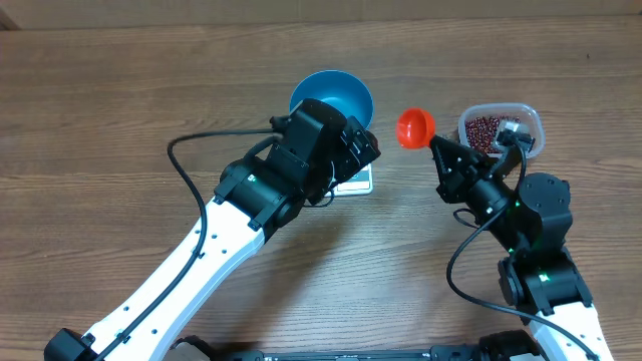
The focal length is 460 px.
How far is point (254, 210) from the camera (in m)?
0.463
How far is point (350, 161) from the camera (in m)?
0.615
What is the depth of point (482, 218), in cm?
61.8
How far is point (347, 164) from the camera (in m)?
0.618
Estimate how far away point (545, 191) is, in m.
0.524
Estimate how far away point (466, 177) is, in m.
0.604
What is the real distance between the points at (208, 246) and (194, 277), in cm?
3.2
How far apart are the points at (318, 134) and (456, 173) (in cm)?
24.9
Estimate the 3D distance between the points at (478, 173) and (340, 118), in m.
0.216
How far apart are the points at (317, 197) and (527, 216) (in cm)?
27.3
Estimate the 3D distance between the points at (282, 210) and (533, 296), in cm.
30.5
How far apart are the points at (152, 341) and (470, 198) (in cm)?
43.3
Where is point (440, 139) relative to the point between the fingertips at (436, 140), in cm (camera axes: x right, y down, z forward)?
0.3, 0.0, -1.2
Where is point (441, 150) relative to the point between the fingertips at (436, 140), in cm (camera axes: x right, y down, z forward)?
0.6, 1.6, -0.5
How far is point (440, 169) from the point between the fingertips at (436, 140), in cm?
5.0
